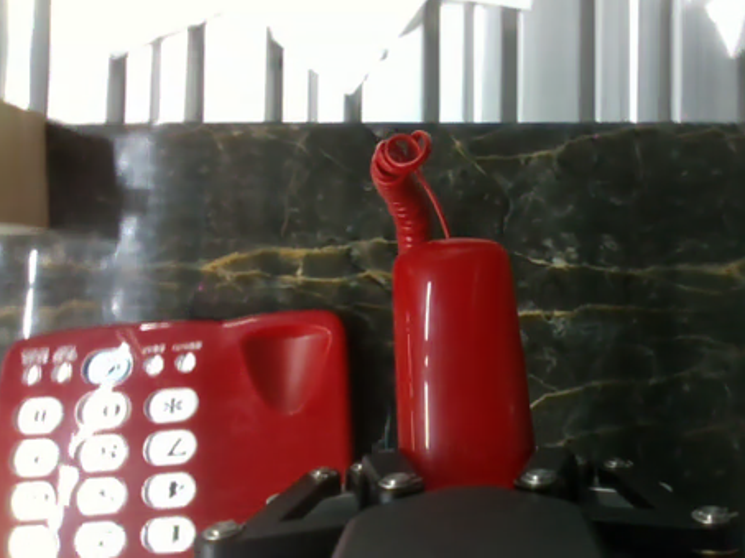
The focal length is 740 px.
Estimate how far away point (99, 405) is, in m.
0.330
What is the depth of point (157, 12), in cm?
37.6
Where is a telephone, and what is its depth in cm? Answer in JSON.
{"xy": [165, 418], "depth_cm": 32.8}
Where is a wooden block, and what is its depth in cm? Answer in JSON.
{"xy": [0, 195], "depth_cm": 33.2}
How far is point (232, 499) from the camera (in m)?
0.325
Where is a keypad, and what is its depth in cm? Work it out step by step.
Position in the image: (40, 415)
Opposite edges: (17, 415), (63, 415)
Apparent size = 63 - 17 = 46 px
True size ≈ 2.1 cm
Depth = focal length · true size / apparent size = 740 · 2.1 / 46 = 33.8 cm
